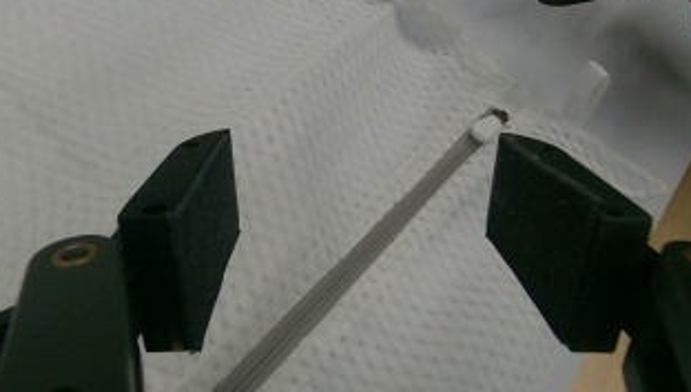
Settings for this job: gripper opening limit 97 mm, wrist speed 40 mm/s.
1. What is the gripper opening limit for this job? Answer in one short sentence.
The gripper opening limit is 97 mm.
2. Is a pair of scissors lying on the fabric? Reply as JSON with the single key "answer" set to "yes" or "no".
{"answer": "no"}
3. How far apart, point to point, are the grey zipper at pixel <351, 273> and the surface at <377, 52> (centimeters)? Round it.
Roughly 12 cm
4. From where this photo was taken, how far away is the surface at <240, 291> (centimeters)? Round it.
Roughly 18 cm
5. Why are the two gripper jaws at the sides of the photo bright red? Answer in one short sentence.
The gripper jaws are not red; they are black.
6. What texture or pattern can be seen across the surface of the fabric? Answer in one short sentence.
The fabric has a regular pattern of small dots or holes, like mesh.
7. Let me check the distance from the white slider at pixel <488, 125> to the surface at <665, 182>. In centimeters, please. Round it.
Roughly 11 cm
